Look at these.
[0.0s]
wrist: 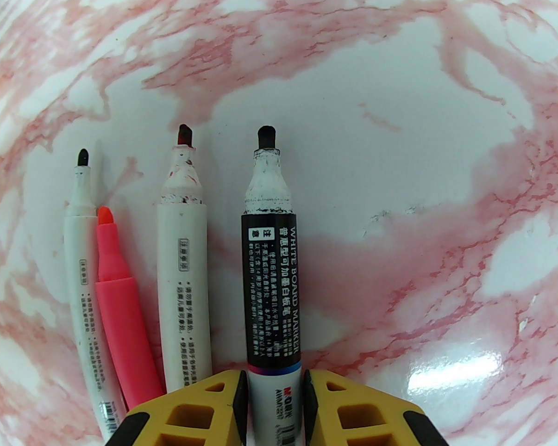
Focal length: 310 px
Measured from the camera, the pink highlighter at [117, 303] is 9.0 cm away.
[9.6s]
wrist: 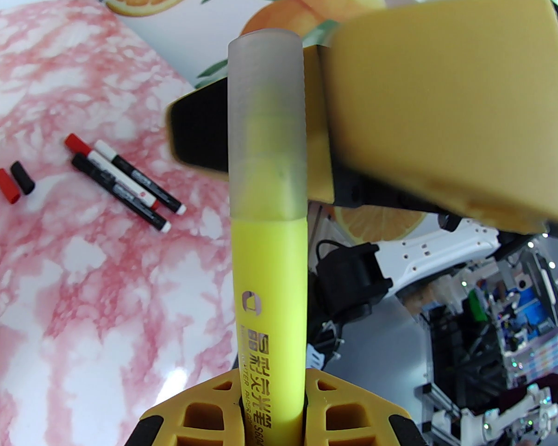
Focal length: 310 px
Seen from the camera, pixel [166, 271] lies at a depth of 32.6 cm.
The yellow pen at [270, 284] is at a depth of 5.4 cm.
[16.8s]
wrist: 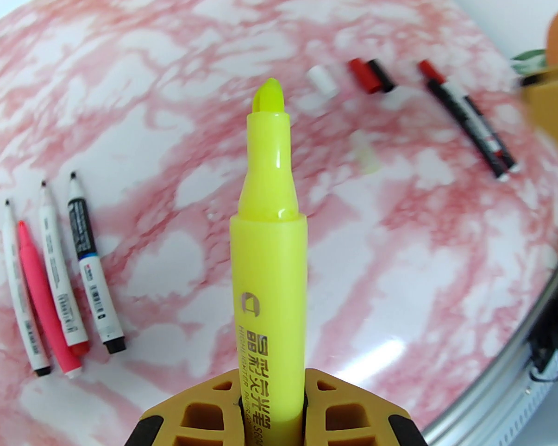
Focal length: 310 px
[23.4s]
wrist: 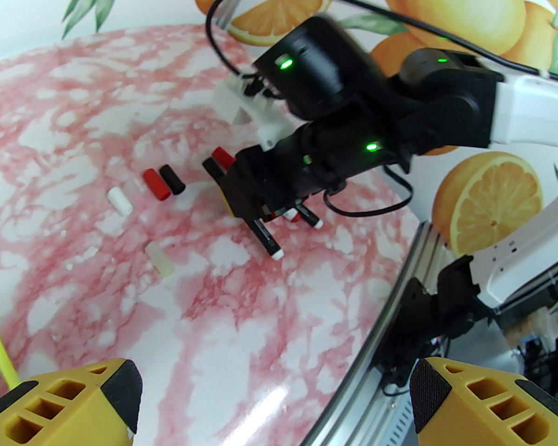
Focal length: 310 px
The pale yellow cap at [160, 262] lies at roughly 28.8 cm from the camera.
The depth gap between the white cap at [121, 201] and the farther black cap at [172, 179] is 4.9 cm.
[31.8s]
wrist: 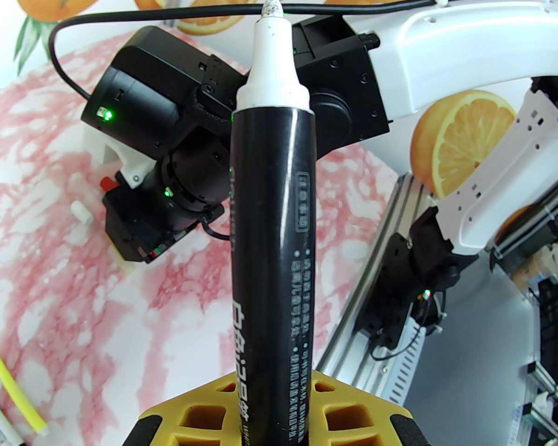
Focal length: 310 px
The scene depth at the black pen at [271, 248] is 4.7 cm.
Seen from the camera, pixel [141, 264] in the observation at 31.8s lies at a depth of 31.1 cm.
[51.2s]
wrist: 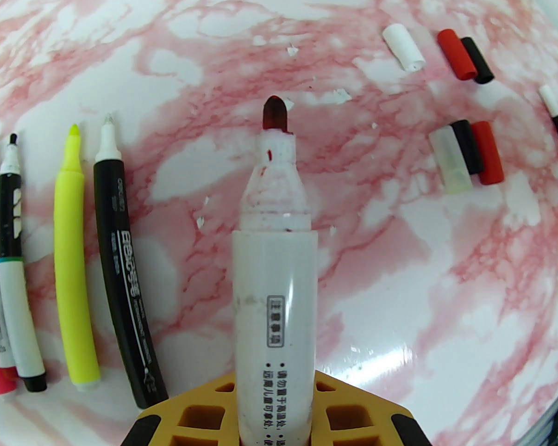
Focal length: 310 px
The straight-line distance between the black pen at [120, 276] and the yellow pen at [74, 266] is 2.3 cm.
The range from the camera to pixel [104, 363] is 11.4 cm.
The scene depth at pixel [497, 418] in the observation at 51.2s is 14.0 cm.
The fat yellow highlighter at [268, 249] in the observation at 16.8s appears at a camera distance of 5.3 cm.
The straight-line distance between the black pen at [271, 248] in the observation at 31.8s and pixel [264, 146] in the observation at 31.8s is 1.5 cm.
